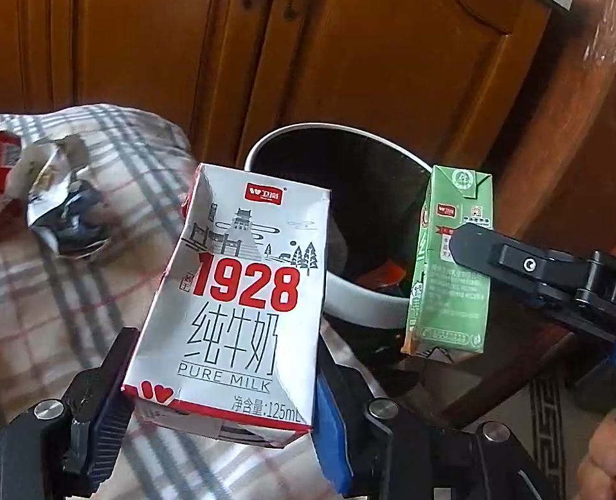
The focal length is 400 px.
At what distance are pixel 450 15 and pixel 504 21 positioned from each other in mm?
95

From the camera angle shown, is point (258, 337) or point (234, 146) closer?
point (258, 337)

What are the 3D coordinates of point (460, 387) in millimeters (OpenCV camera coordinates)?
(372, 318, 853)

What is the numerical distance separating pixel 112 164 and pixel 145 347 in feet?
0.68

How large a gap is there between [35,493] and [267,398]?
0.180ft

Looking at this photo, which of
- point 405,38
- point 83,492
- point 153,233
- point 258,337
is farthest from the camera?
point 405,38

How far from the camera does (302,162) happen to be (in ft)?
1.20

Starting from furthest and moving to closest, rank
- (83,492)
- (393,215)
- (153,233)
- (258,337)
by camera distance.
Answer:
(393,215) → (153,233) → (258,337) → (83,492)

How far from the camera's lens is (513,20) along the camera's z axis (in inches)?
19.78

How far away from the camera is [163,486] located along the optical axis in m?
0.14

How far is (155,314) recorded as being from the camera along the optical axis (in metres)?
0.09

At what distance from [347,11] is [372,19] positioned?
4.2 cm

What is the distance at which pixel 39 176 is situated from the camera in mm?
175

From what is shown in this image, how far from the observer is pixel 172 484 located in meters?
0.14

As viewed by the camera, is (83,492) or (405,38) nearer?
(83,492)

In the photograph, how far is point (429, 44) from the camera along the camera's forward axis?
1.846 feet

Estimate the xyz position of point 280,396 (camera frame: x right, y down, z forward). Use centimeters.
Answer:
(-0.5, 3.4, 8.9)

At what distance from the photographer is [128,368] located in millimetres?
83

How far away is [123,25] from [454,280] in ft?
2.36

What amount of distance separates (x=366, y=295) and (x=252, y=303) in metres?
0.14

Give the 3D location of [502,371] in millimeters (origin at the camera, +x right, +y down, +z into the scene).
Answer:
(277, 164, 487)

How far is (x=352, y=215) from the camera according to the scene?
42.1 centimetres

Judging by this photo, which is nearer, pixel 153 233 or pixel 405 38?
pixel 153 233
